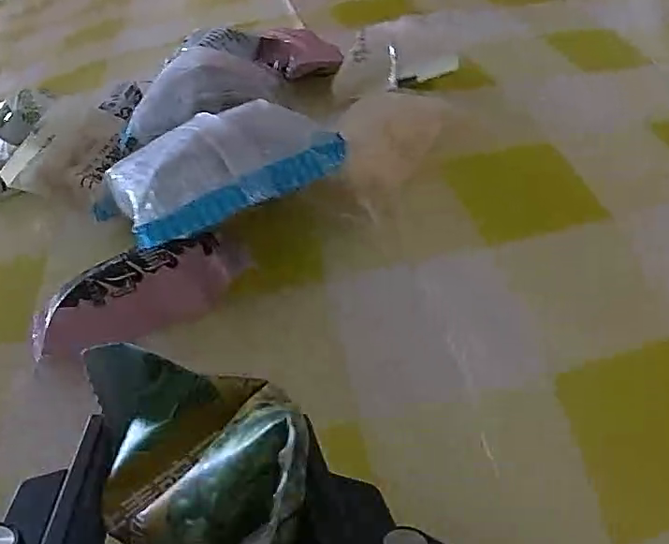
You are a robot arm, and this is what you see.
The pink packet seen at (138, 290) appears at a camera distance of 17.7 centimeters.
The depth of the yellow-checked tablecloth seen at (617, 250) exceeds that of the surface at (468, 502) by 5.6 centimeters.
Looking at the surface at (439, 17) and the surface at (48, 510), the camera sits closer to the surface at (48, 510).
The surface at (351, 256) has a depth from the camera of 20.6 centimeters.
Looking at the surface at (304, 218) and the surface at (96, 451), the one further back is the surface at (304, 218).
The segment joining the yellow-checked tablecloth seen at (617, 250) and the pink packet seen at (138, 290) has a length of 16.9 centimeters.
